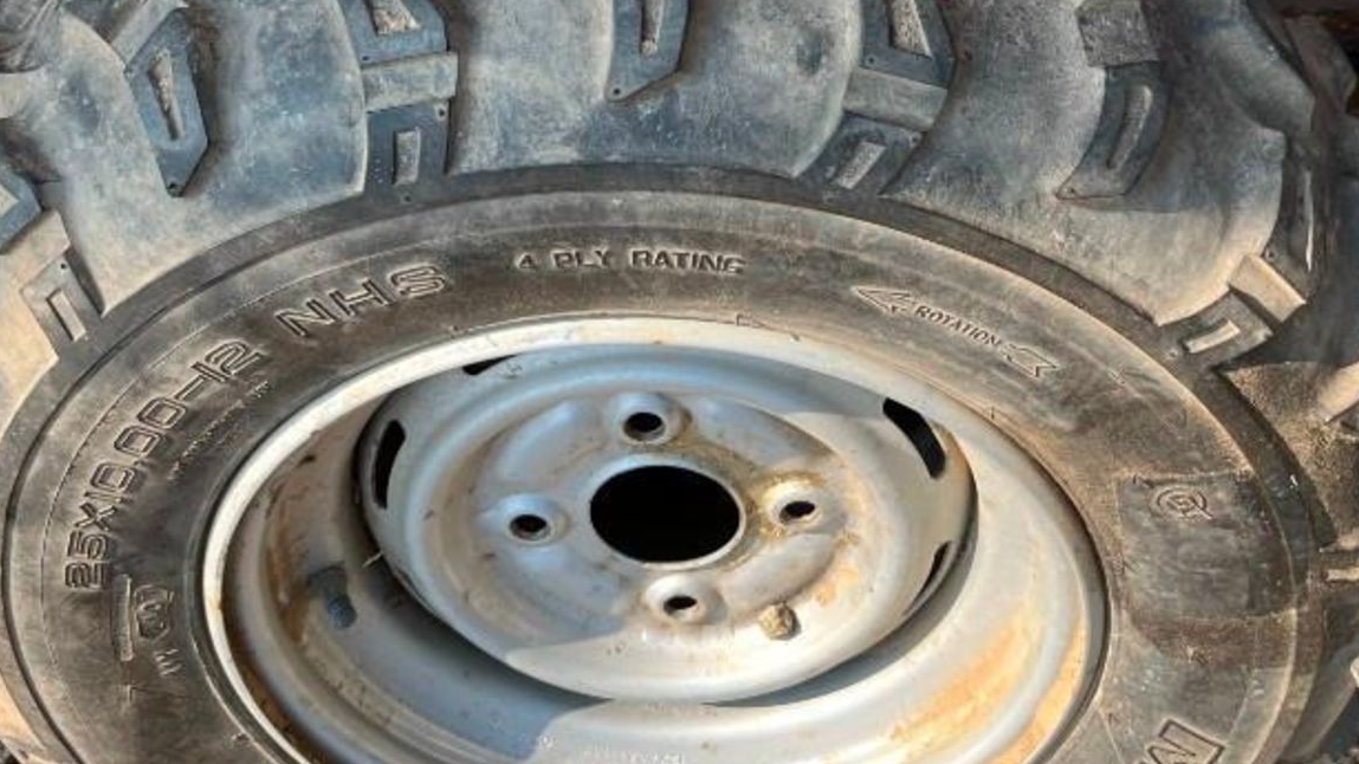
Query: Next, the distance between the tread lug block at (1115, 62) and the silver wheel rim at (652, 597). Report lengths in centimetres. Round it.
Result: 31 cm.
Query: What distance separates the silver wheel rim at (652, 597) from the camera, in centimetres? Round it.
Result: 92 cm.
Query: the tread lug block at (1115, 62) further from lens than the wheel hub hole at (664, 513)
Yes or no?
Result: No.
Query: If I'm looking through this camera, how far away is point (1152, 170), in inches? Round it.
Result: 29 in.
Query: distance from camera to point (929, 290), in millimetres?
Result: 741 mm.
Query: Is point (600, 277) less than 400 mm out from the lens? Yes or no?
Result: No.
